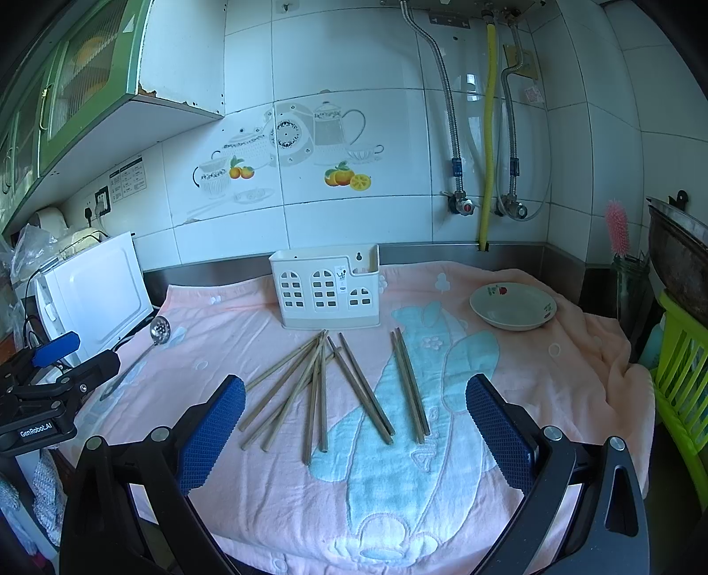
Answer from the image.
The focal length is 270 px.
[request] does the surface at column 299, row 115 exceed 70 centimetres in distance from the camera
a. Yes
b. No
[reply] b. No
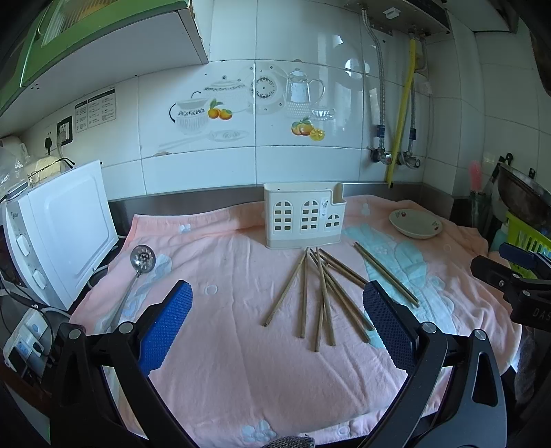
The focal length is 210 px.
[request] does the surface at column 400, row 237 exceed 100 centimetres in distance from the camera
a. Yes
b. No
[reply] b. No
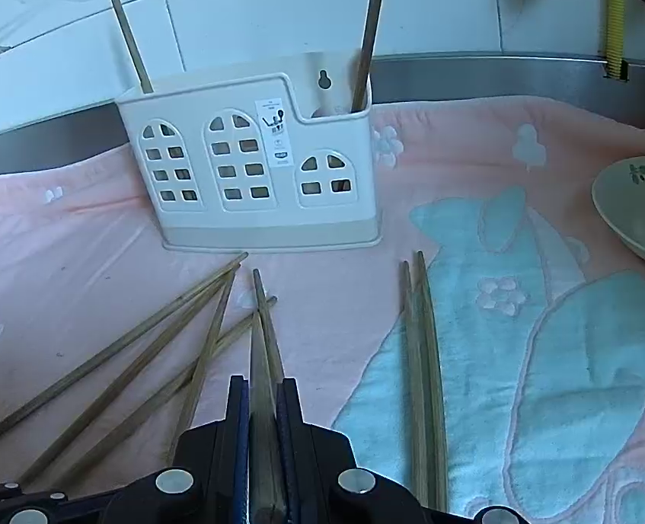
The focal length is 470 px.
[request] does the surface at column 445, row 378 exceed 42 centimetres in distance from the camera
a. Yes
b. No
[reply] b. No
